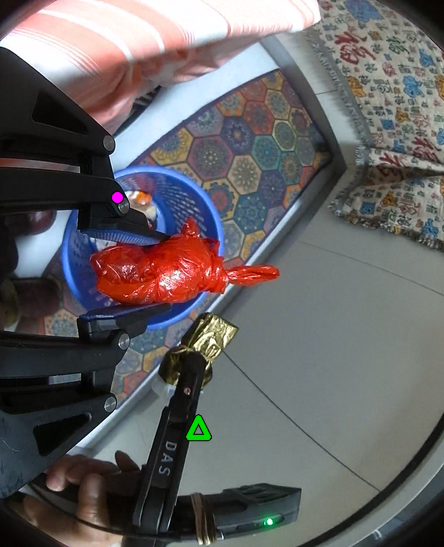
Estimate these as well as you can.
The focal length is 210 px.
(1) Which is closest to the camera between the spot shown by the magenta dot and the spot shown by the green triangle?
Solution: the spot shown by the magenta dot
